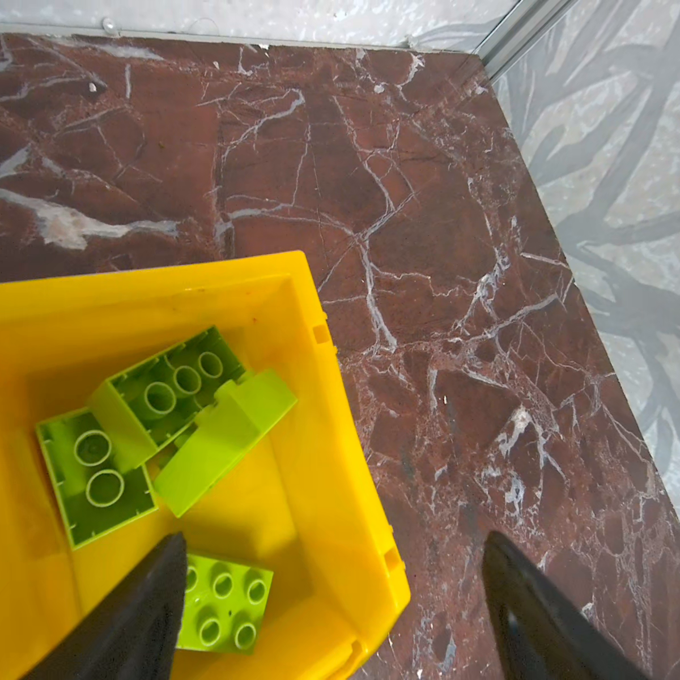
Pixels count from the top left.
Which side should I shove the lime green brick @ 103,497 from, right or left, so it slides out of the frame across the more distant side edge?
Answer:
left
To slide the lime green brick @ 103,497 toward the small lime green lego @ 251,407, which way should I push it, left or right, from the camera's view?
Answer:
right
